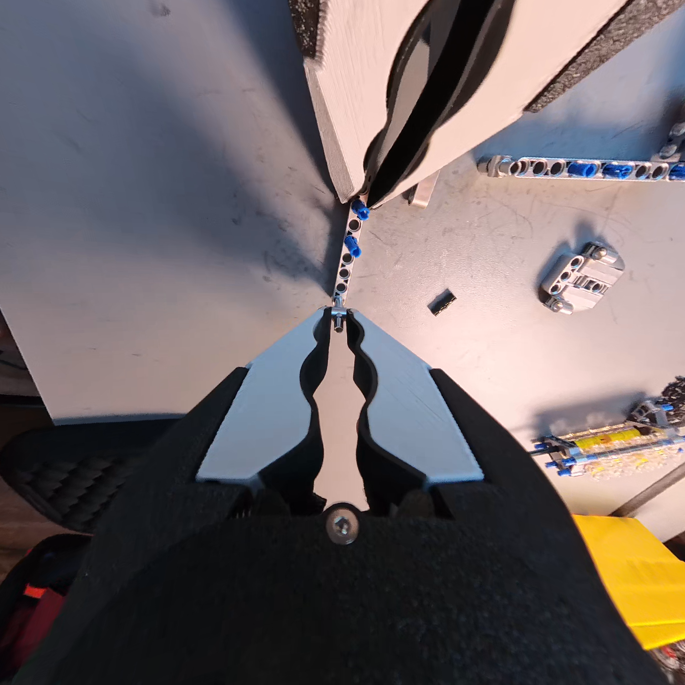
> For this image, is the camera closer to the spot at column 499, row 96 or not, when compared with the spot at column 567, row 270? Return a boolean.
True
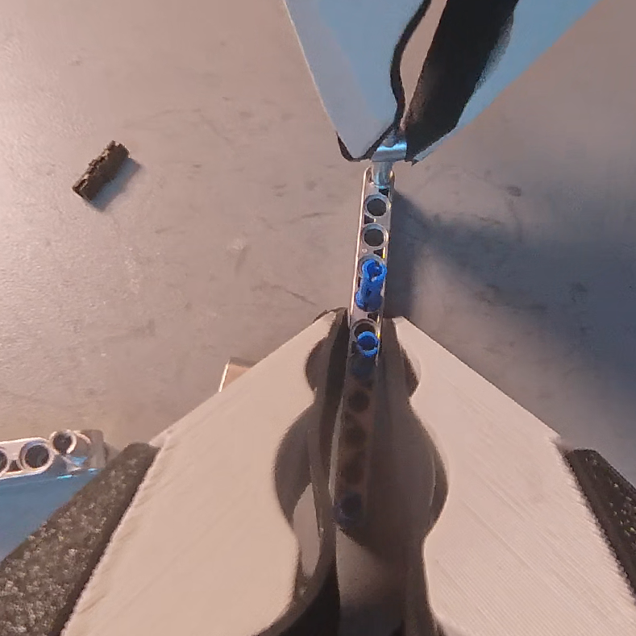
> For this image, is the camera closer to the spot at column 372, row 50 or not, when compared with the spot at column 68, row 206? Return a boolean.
True
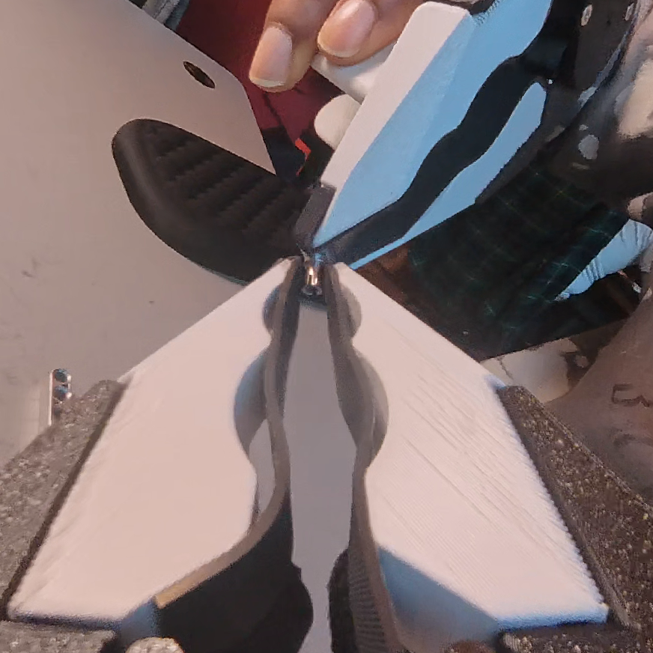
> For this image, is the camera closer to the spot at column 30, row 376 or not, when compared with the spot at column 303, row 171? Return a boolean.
True
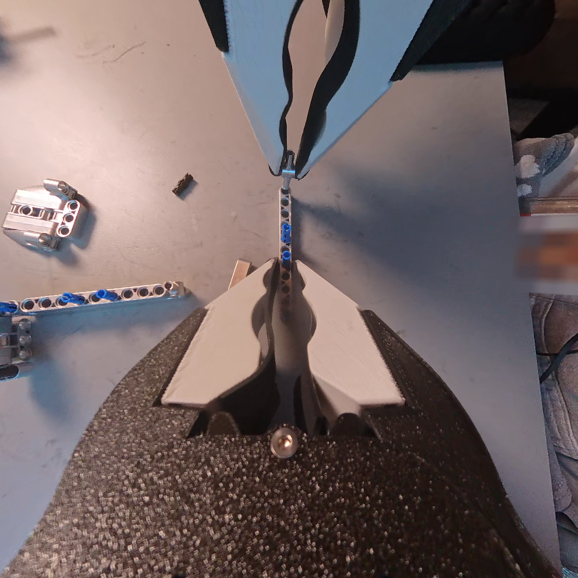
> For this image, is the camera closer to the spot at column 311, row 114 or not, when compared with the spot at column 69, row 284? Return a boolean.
True
